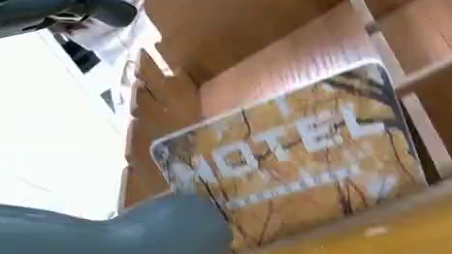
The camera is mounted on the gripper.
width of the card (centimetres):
4.6
